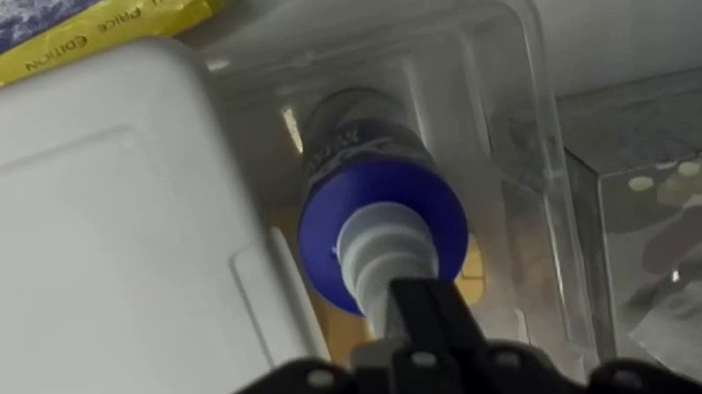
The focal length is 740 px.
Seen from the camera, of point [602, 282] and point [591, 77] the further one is point [591, 77].
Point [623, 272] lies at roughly 24.9 centimeters from the camera.
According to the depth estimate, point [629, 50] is 36.3 centimeters from the camera.
